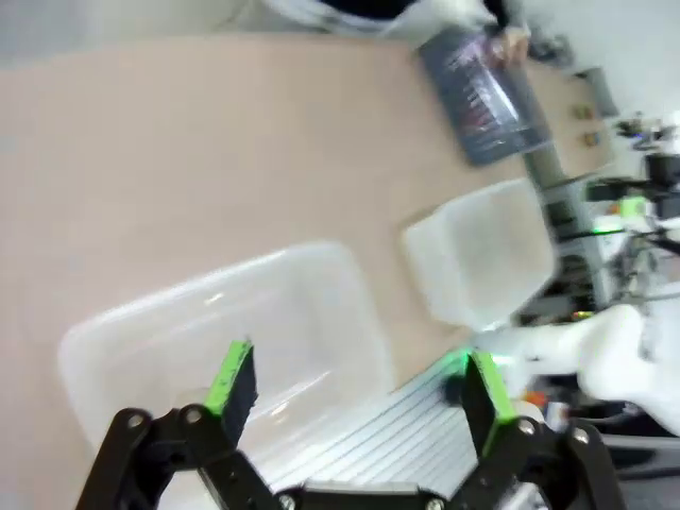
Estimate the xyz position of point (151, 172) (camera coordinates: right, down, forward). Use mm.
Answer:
(-230, -107, 424)

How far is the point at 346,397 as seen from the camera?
1.736 feet

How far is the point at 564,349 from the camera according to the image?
72.1cm

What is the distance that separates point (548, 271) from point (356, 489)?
0.990 meters

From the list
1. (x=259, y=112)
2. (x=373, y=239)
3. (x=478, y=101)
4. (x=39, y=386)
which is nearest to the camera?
(x=39, y=386)

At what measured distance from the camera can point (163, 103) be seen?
1.445 feet

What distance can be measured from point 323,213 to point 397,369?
268 millimetres

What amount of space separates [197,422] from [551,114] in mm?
1789

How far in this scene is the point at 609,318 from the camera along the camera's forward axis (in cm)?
68.6

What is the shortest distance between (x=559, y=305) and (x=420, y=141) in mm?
1564

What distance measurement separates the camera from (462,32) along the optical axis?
0.665 meters

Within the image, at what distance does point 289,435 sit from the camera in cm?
47.4

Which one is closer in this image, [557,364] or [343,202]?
[343,202]

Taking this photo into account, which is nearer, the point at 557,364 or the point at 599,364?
the point at 599,364

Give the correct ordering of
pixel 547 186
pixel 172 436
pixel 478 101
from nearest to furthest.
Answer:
pixel 172 436 < pixel 478 101 < pixel 547 186

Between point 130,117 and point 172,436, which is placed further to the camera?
point 130,117

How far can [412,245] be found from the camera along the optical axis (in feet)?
2.094

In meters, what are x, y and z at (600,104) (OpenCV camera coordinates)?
(1.804, -1.079, 2.079)

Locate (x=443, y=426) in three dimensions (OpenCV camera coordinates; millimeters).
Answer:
(240, 386, 818)

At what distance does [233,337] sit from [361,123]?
1.321 ft

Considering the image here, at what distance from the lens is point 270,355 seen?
0.478m

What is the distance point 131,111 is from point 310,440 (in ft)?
1.630

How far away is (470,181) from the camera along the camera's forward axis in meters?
0.767
